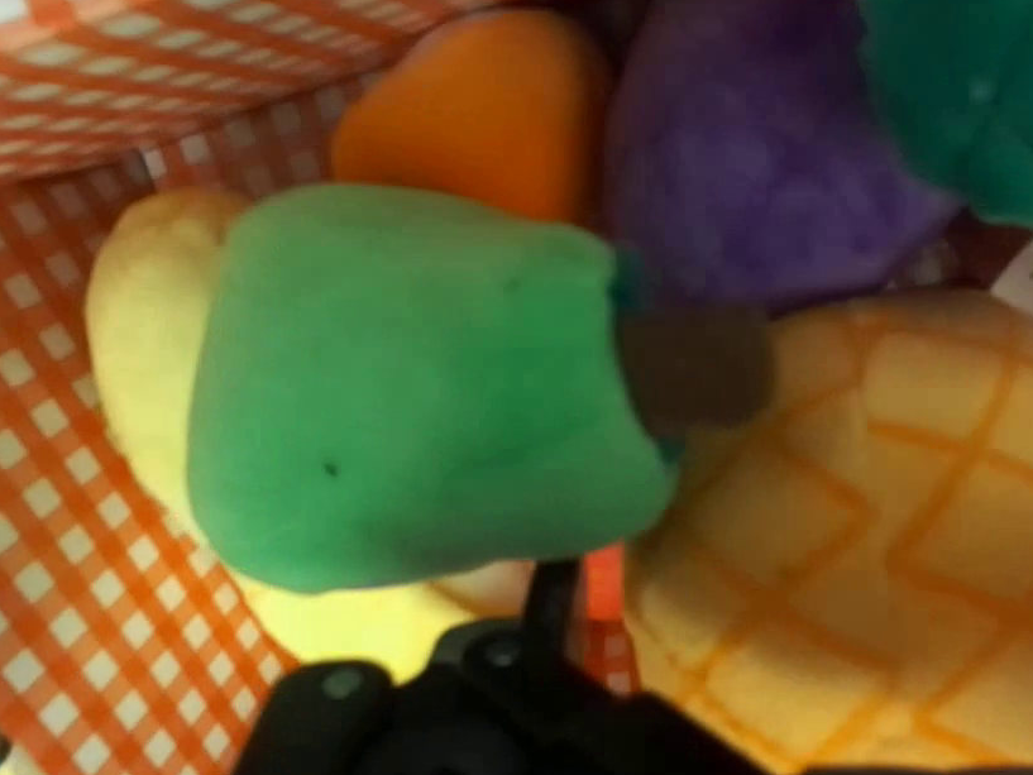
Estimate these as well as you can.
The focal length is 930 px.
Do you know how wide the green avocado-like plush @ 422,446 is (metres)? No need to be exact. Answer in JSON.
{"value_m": 0.06}
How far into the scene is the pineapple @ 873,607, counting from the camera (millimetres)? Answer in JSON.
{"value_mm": 120}
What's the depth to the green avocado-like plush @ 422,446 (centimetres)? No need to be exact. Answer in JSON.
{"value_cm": 11}
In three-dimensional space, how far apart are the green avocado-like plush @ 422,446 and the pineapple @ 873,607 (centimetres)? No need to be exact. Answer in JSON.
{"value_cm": 6}
